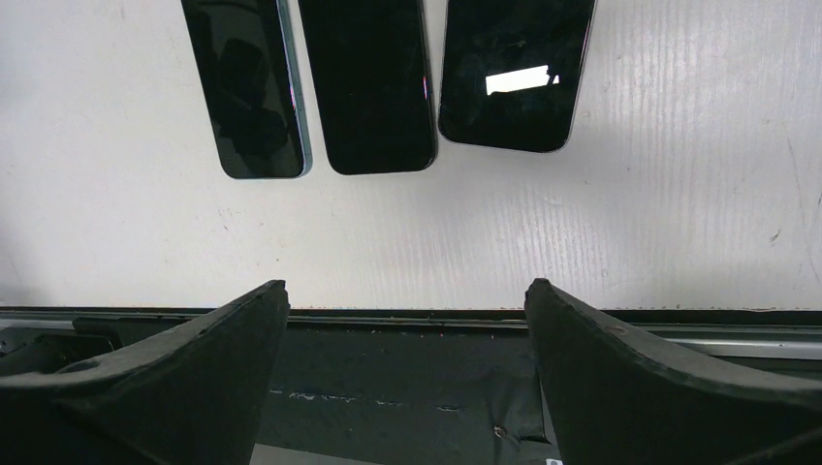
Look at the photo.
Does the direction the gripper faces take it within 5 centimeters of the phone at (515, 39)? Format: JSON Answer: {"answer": false}
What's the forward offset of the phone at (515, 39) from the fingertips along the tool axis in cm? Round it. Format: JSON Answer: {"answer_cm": 13}
